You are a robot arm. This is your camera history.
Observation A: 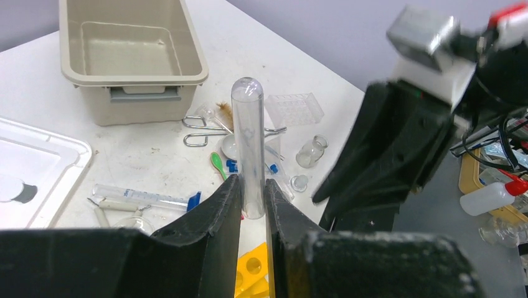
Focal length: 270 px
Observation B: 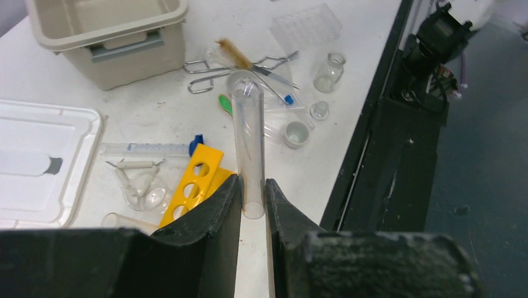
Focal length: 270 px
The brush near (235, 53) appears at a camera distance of fifty-three centimetres.
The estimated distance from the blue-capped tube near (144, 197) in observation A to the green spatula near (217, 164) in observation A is fifteen centimetres.
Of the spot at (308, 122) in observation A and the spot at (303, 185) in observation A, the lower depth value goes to the spot at (303, 185) in observation A.
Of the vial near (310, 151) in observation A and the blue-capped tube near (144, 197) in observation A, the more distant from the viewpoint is the vial.
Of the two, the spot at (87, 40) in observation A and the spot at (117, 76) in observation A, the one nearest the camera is the spot at (117, 76) in observation A.
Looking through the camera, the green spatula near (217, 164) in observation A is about fifty-four centimetres away.
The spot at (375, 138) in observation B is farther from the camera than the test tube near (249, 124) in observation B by forty-one centimetres.
